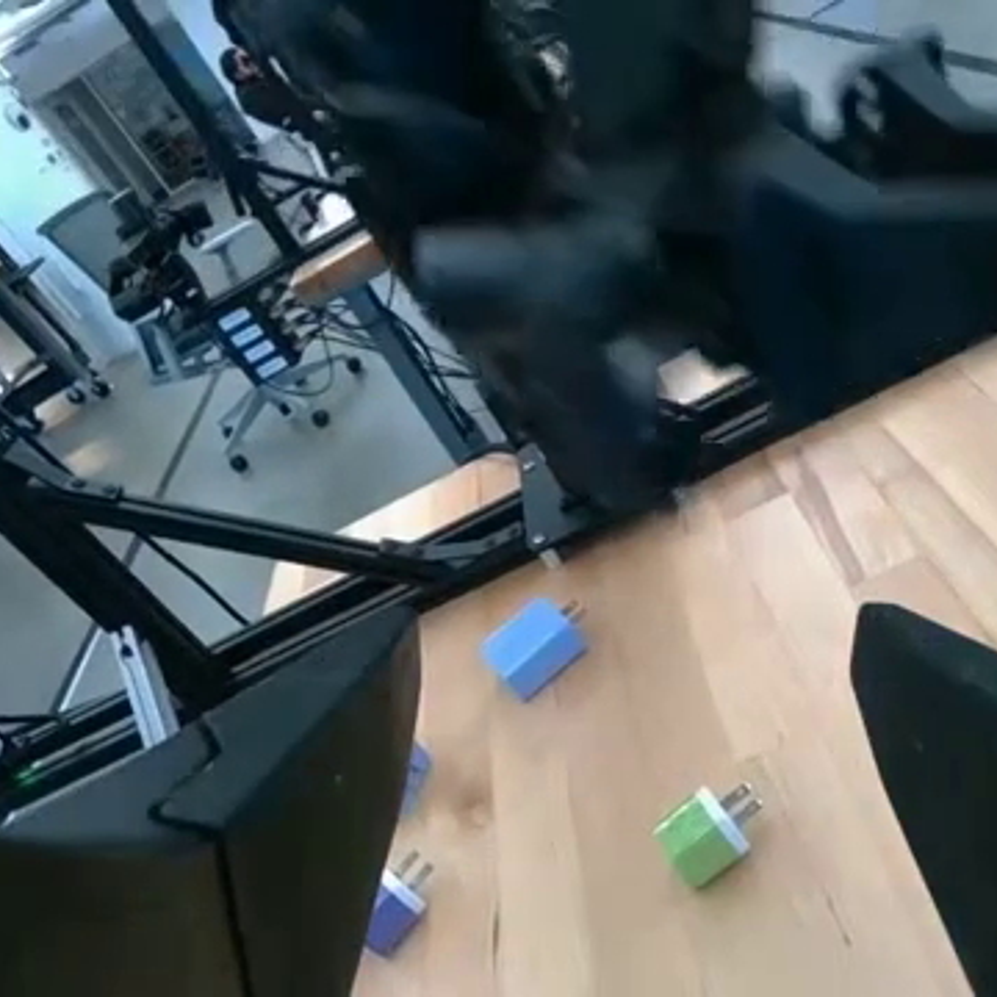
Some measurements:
**Question:** Moving sideways at a steady speed, the green charger would exit the picture quickest by heading which way, left or right?
**Answer:** right

**Question:** Quick one, camera's view: which side of the green charger is farther from the gripper, left or right?
**Answer:** right

